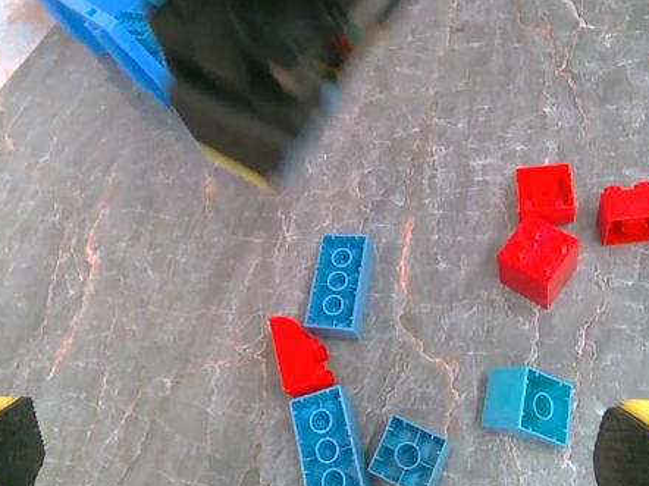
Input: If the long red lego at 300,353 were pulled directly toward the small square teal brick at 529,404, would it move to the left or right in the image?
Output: right
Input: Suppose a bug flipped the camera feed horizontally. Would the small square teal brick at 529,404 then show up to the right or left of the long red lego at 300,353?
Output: left
